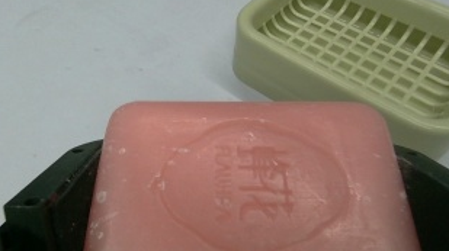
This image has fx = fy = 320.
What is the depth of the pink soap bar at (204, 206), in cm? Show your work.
Physical span ≈ 7.2 cm
Edge pixels: (92, 206), (407, 206)
Span in pixels = 407 - 92 = 315 px
Distance = focal length * physical span / span in pixels = 320 * 7.2 / 315 = 7.3 cm
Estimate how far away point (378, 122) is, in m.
0.083
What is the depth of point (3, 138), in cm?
17.5
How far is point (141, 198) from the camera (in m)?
0.072
